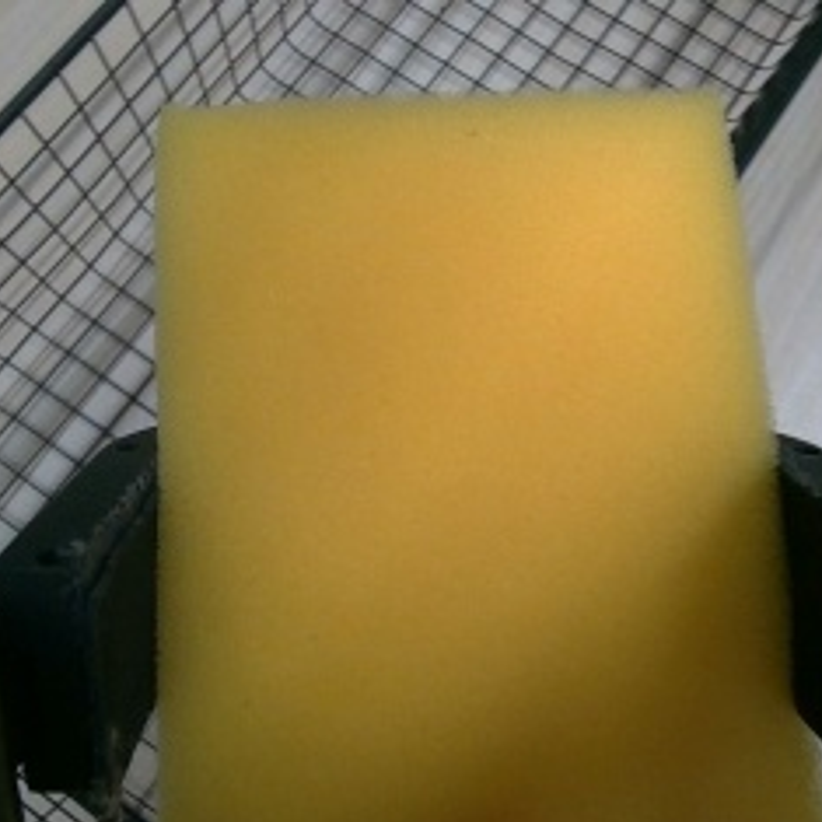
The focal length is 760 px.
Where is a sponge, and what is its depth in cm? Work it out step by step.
Location: (459, 456)
Opposite edges: (162, 466), (771, 466)
Span in the image = 771 - 162 = 609 px
Actual span ≈ 6.5 cm
Distance from the camera = focal length × actual span / span in the image = 760 × 6.5 / 609 = 8.1 cm
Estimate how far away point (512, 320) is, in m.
0.082
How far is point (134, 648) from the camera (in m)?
0.075
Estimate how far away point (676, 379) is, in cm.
8.2
